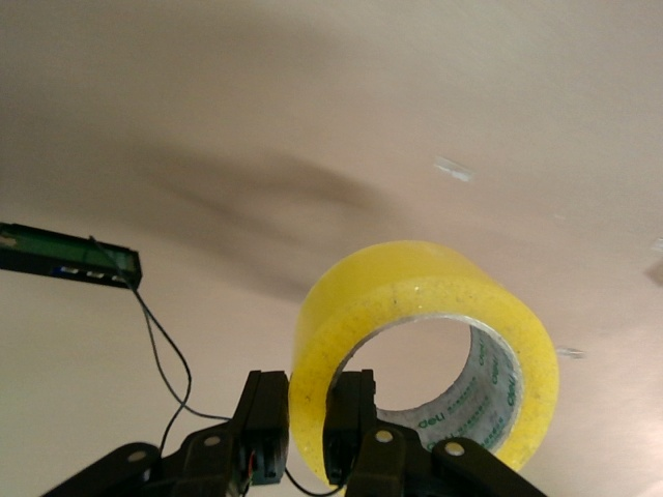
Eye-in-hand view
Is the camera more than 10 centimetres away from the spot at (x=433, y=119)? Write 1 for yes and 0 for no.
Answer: 1
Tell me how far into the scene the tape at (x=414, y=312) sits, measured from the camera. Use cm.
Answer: The tape at (x=414, y=312) sits about 13.6 centimetres away.
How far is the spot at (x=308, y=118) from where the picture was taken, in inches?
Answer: The spot at (x=308, y=118) sits about 10.1 inches away.
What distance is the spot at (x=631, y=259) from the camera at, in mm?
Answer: Roughly 333 millimetres.
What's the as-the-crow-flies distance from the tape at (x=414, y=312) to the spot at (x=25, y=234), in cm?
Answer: About 22.9 centimetres, straight-line.
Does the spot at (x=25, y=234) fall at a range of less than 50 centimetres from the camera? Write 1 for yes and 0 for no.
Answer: 1
